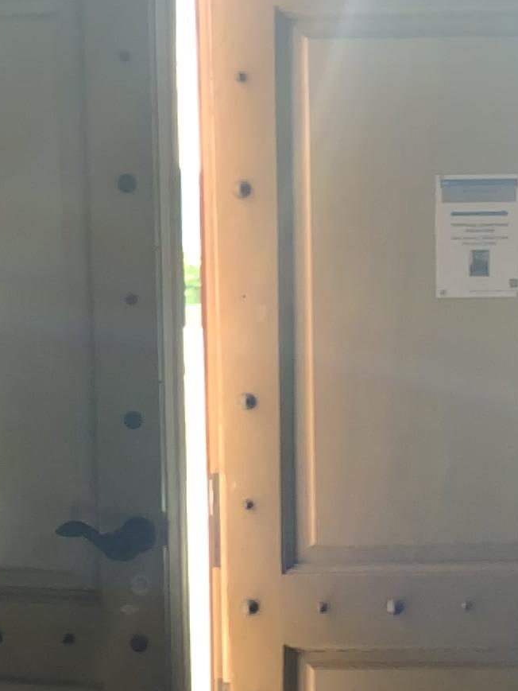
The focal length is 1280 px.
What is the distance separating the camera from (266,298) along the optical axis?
125 inches

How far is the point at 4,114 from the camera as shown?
2.94 metres

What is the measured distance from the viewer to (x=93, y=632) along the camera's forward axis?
295cm

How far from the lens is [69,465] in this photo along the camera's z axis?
295 cm

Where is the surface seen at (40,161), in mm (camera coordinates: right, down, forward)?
(-487, -410, 2925)

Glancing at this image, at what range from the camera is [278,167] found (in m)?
3.14

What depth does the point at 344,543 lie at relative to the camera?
10.5 feet

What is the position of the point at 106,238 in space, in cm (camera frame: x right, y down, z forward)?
(-34, -23, 287)

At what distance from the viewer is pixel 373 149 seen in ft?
10.2

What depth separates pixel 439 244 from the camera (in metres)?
3.11

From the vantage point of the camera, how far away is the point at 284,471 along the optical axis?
320cm
